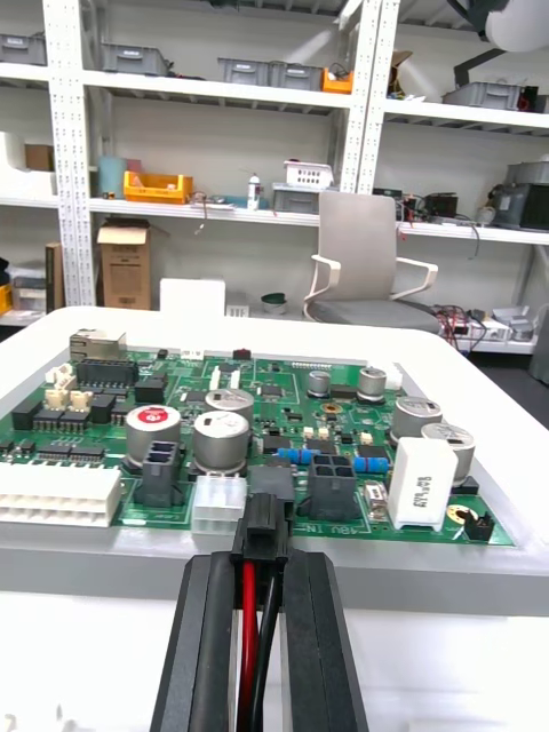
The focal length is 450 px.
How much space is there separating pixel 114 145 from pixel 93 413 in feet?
9.694

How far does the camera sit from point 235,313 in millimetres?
2658

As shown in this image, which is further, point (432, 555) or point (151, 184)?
point (151, 184)

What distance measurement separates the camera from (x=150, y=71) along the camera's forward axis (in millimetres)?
2103

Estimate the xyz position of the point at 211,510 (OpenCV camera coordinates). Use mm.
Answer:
(-16, 40, 123)

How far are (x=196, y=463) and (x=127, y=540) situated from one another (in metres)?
0.038

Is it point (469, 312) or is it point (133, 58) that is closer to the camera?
point (133, 58)

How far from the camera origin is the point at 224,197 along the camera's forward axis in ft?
9.011

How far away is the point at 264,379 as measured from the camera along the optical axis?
23.7cm

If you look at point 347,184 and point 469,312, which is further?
point 469,312

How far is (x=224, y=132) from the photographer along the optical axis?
2687 millimetres

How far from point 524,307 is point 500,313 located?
216 mm

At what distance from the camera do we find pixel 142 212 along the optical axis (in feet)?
7.474

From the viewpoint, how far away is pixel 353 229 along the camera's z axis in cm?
212.5

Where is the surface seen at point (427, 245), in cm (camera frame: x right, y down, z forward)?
(101.9, -77.6, 291.5)

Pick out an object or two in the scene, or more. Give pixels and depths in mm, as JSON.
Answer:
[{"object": "plug", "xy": [260, 532], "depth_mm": 109}]

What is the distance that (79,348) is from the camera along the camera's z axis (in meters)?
0.234

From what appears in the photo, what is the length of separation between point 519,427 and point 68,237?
2360 millimetres
